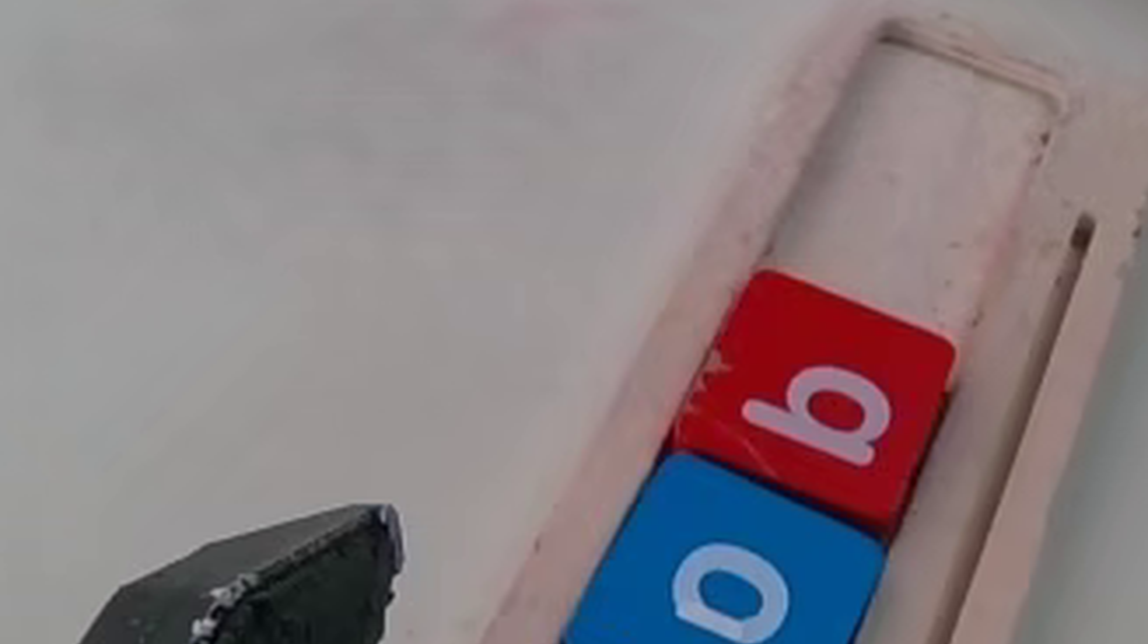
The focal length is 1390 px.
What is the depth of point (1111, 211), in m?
0.22
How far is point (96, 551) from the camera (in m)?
0.17
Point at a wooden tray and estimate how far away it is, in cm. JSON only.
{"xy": [964, 187], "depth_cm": 21.8}
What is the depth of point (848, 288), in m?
0.21
